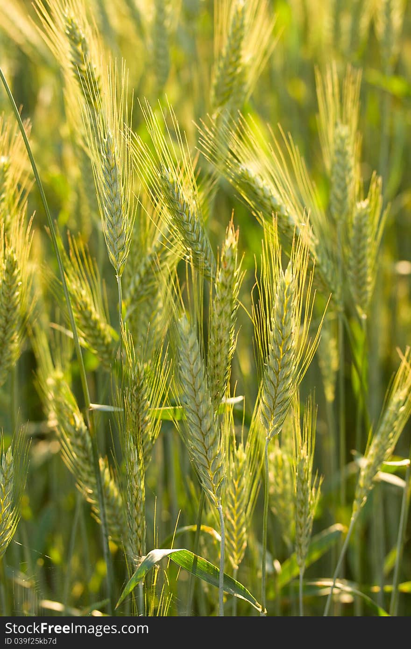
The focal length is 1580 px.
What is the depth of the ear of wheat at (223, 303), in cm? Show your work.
Endpoints: (234, 225), (214, 406)
Real size ≈ 8.7 cm
Apparent size = √((234 − 214)² + (406 − 225)²) = 182 px
Distance from the camera = focal length × real size ÷ apparent size = 1580 × 8.7 ÷ 182 = 75.5 cm
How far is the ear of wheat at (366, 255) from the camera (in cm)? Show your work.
Endpoints: (378, 175), (355, 309)
Real size ≈ 7.2 cm
Apparent size = √((378 − 355)² + (309 − 175)²) = 136 px
Distance from the camera = focal length × real size ÷ apparent size = 1580 × 7.2 ÷ 136 = 83.6 cm
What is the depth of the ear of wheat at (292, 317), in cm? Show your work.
Endpoints: (265, 225), (280, 432)
Real size ≈ 9.9 cm
Apparent size = √((280 − 265)² + (432 − 225)²) = 208 px
Distance from the camera = focal length × real size ÷ apparent size = 1580 × 9.9 ÷ 208 = 75.2 cm
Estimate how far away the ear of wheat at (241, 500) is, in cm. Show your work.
Endpoints: (253, 413), (240, 563)
Real size ≈ 7.5 cm
Apparent size = √((253 − 240)² + (563 − 413)²) = 151 px
Distance from the camera = focal length × real size ÷ apparent size = 1580 × 7.5 ÷ 151 = 78.5 cm
